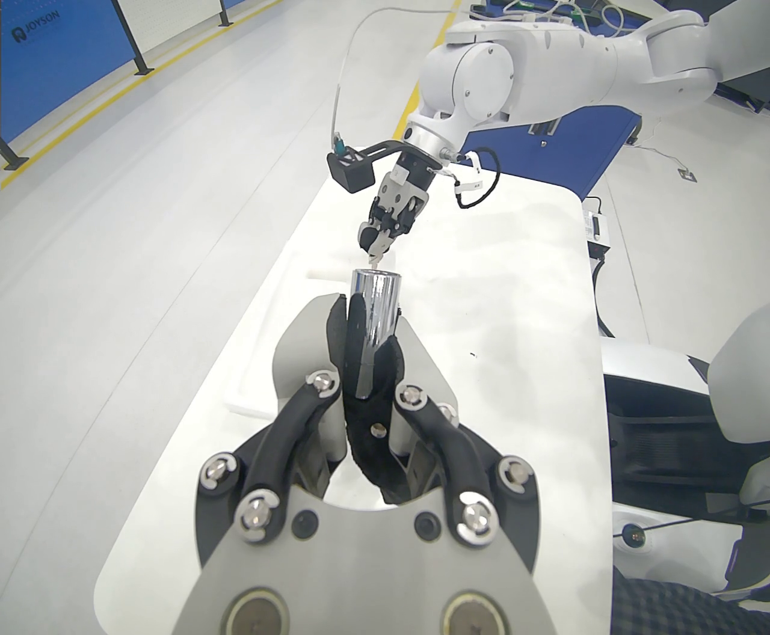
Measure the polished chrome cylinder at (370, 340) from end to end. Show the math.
Real size: about 4.8 cm
Edge pixels: (365, 397), (377, 270)
Apparent size = sqrt((377 - 365)^2 + (397 - 270)^2) = 128 px
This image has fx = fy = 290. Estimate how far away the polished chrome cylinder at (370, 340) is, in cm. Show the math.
Depth = focal length * real size / apparent size = 290 * 4.8 / 128 = 10.9 cm
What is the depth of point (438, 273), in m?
0.550
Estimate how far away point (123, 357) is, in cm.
110.2
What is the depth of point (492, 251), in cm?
58.2
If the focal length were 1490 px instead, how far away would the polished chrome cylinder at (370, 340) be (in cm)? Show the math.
Depth = focal length * real size / apparent size = 1490 * 4.8 / 128 = 55.9 cm
